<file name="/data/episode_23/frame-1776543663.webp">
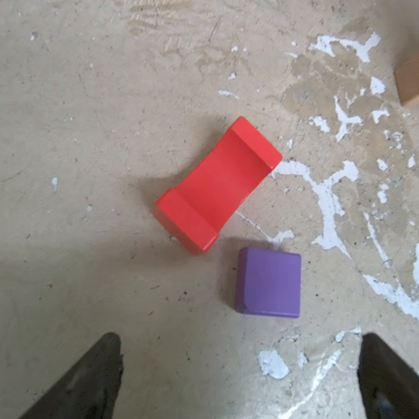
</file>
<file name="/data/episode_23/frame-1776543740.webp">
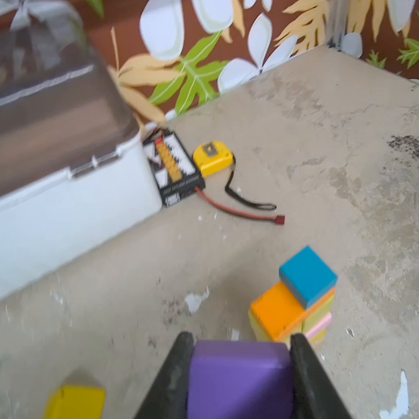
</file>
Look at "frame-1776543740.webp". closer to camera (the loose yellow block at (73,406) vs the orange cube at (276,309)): The orange cube.
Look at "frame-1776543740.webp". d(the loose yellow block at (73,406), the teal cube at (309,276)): 0.248 meters.
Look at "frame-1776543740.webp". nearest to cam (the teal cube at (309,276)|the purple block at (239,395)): The purple block.
